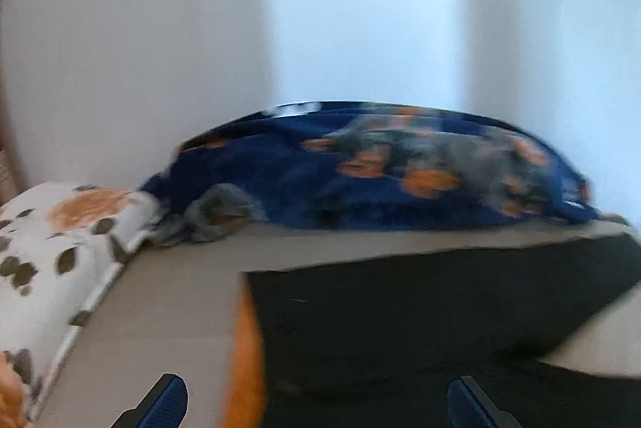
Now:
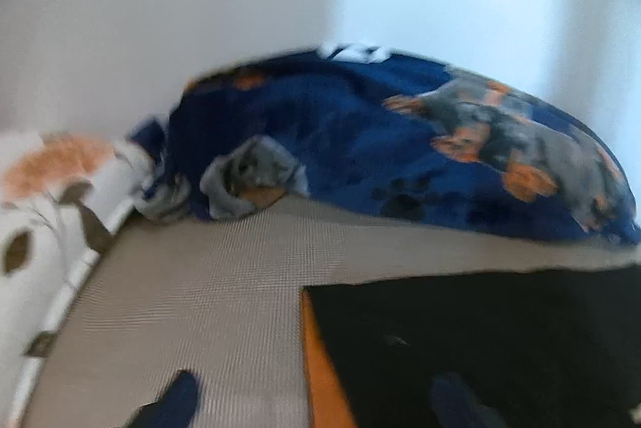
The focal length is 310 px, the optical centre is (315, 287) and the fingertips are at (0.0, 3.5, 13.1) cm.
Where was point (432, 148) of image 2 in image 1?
[338, 172]
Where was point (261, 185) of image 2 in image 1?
[228, 216]
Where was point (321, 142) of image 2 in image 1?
[260, 182]
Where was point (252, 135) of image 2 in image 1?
[217, 182]
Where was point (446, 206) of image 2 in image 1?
[359, 213]
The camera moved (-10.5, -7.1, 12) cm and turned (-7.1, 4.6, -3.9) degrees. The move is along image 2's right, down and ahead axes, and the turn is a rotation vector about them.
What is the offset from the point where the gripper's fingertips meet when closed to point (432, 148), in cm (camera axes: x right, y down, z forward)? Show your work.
Match in image 1: (338, 172)
Lens distortion: too large to triangulate
Depth by eye ≈ 27.7 cm
Right of the camera ≈ 12.0 cm
Down from the camera ≈ -14.2 cm
From the fingertips = (right, down, depth) − fingertips = (12.0, -14.2, 27.7) − (0.0, 3.5, 13.1) = (12.0, -17.7, 14.6) cm
Between the fingers? no
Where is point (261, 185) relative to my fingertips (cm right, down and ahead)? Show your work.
Match in image 1: (228, 216)
Lens distortion: small
With the camera's turn undone = (228, 216) rotated by (7.1, -4.6, 3.9) degrees = (203, 165)
Shift in x = 203 − 261 = -58 px
Pixels from centre = 203 − 315 = -112 px
Depth = (focal length × move right − pixels from centre × move ahead) / shift = (310 × (-10.5) − (-112) × 12) / (-58) = (-3255 − (-1344)) / (-58) = -1911 / (-58) = 32.9 cm
Right of the camera ≈ -6.0 cm
Down from the camera ≈ -11.3 cm
From the fingertips = (right, down, depth) − fingertips = (-6.0, -11.3, 32.9) − (0.0, 3.5, 13.1) = (-6.0, -14.8, 19.8) cm
Between the fingers? no
